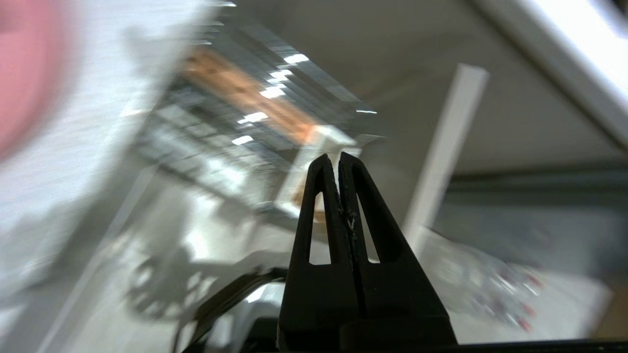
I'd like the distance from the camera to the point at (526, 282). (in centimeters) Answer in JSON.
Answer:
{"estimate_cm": 130.1}
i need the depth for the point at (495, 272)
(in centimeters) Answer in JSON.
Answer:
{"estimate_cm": 128.9}
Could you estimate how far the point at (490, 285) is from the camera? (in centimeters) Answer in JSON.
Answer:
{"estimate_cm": 128.4}
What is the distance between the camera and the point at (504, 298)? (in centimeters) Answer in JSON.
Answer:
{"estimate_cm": 129.0}
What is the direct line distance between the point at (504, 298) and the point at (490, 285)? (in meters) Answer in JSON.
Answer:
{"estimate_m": 0.083}
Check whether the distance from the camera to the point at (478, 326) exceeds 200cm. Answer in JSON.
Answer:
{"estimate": false}
